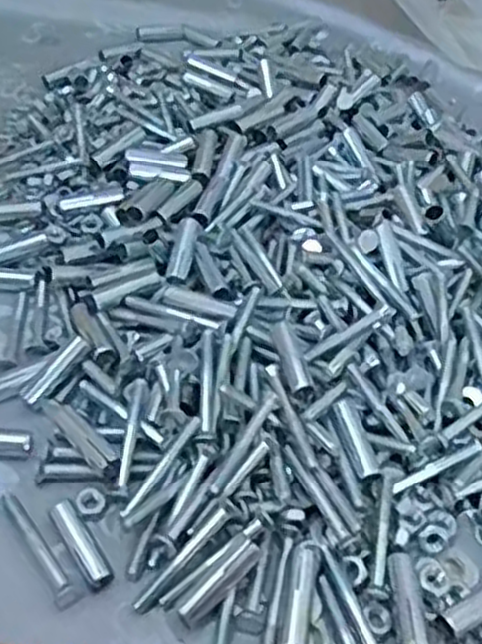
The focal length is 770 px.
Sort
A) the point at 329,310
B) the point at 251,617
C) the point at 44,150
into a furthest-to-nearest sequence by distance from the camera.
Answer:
1. the point at 44,150
2. the point at 329,310
3. the point at 251,617

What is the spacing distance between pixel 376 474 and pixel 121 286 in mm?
165

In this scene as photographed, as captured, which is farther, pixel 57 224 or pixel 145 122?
pixel 145 122

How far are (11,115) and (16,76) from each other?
6.4 centimetres

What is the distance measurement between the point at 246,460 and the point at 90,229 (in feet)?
0.60

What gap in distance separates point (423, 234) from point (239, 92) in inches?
8.09

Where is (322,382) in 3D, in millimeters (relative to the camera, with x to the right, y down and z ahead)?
(39, 29, 379)

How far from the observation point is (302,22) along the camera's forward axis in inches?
27.41

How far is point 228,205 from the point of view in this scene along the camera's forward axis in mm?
470

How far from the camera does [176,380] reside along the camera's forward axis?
369 mm

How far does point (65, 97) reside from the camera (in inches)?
21.87

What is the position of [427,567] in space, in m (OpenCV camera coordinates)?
(0.079, 0.103, 0.336)

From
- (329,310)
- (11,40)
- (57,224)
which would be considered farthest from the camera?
(11,40)

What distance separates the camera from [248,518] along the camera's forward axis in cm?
33.5

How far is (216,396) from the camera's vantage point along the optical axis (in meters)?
0.37

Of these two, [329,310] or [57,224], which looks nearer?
[329,310]

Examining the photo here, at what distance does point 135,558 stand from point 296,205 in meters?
0.23

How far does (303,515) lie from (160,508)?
6.2 cm

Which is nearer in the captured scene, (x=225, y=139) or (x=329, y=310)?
(x=329, y=310)

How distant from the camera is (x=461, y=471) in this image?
0.36 m

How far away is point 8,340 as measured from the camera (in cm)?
40.3

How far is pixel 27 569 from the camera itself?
0.32 m

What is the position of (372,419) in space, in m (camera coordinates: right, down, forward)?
(0.064, 0.047, 0.382)
